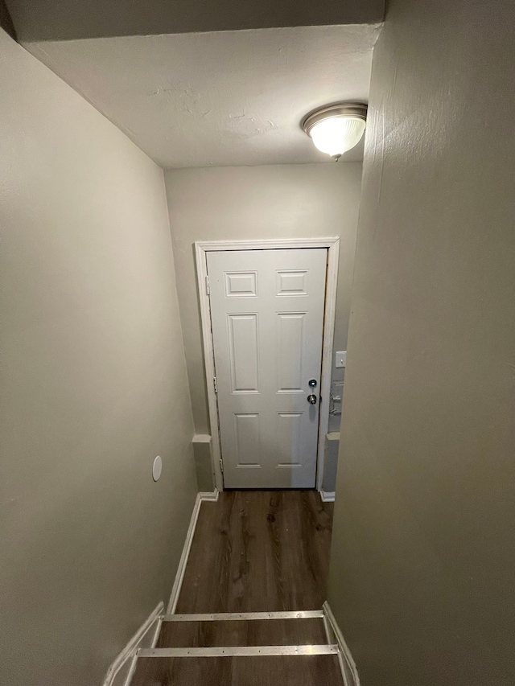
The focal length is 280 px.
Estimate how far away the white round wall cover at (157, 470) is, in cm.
152.1
